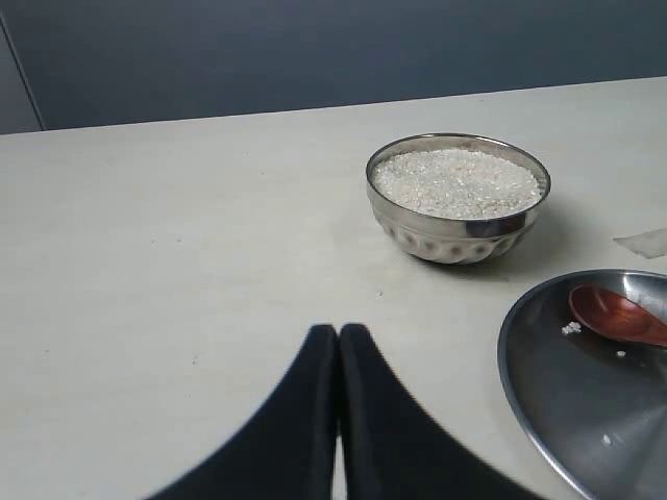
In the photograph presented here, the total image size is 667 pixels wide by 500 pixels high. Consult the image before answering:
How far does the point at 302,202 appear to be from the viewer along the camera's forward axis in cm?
48.4

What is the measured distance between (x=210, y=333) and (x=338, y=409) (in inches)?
10.70

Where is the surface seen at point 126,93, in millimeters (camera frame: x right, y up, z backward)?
(-361, 235, -910)

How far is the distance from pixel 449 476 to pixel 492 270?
0.354 metres

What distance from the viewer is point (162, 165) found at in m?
0.553

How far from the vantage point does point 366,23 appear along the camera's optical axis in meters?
0.880

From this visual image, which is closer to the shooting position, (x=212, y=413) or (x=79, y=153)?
(x=212, y=413)

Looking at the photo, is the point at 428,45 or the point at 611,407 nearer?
the point at 611,407

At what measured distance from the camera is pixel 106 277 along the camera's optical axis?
1.318 ft

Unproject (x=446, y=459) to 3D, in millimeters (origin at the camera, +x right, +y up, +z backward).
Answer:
(15, -30, -66)

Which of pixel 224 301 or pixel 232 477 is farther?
pixel 224 301

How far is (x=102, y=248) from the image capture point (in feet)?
1.418

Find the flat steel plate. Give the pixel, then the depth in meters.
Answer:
(568, 391), 0.307 meters

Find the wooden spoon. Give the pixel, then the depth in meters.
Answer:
[617,315], 0.343 meters

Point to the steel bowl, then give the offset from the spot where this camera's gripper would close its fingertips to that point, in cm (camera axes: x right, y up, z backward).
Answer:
(458,198), offset (9.0, 5.3, -25.4)

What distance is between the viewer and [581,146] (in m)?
0.565

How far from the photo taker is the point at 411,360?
0.327m

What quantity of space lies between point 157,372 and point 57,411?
0.058 m

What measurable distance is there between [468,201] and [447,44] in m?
0.636

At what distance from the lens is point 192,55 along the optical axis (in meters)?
0.884
